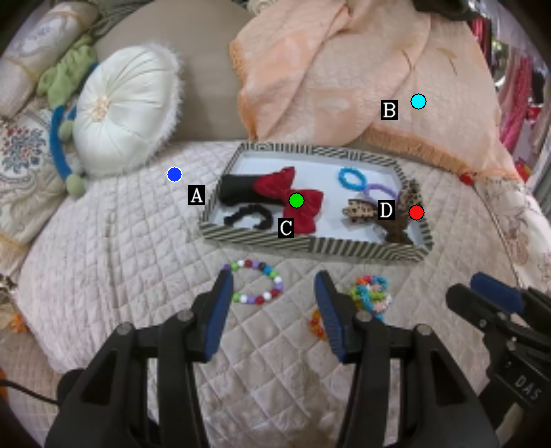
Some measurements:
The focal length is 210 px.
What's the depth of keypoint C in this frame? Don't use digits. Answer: three hundred five millimetres
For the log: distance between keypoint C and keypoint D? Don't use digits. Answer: two hundred six millimetres
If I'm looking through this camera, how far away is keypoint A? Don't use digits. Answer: four hundred eighteen millimetres
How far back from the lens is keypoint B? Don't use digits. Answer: three hundred forty-six millimetres
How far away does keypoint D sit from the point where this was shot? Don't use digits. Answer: two hundred ninety-five millimetres
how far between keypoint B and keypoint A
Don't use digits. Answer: five hundred eighty-seven millimetres
